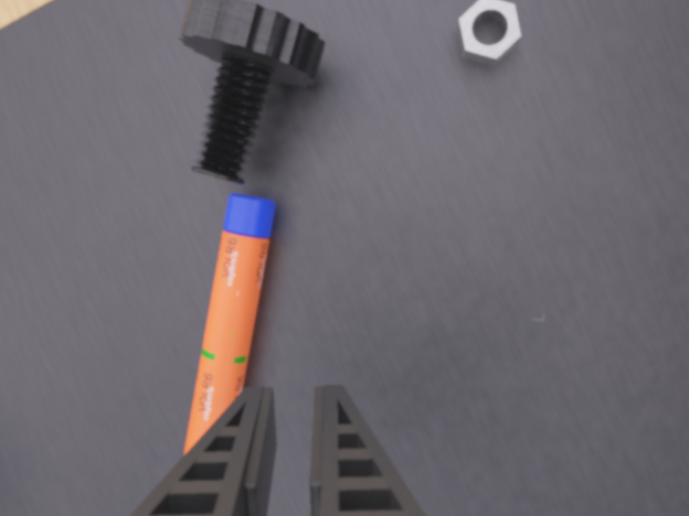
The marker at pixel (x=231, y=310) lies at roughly 0.217 meters from the camera.
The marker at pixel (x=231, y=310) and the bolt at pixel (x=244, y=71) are 0.085 meters apart.
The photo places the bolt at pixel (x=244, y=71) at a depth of 0.198 meters.
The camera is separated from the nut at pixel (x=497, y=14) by 0.210 meters.
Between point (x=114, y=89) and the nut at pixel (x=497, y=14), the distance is 0.150 meters.
